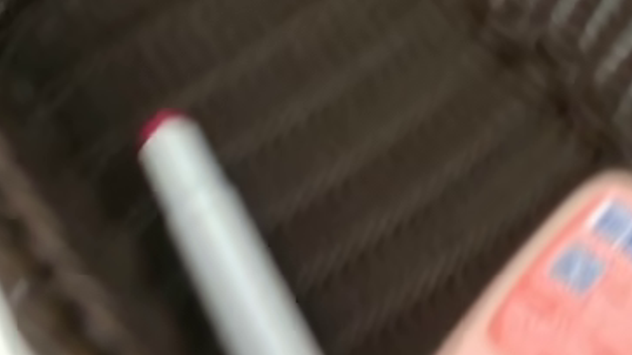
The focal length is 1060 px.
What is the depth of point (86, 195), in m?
0.27
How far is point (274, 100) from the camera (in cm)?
29.6
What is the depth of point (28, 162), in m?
0.21
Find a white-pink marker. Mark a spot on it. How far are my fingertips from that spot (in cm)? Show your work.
Where the fingertips would meet: pixel (378, 348), depth: about 12.0 cm
White-pink marker: pixel (239, 289), depth: about 24.9 cm
Ahead = object depth - fingertip depth = 24.9 - 12.0 = 12.9 cm
Right of the fingertips: about -3.0 cm
Down from the fingertips: about 1.8 cm
Total distance = sqrt(ahead^2 + right^2 + down^2) = sqrt(12.9^2 + (-3.0)^2 + 1.8^2) = 13.4 cm
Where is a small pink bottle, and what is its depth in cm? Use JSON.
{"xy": [596, 341], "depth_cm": 25.1}
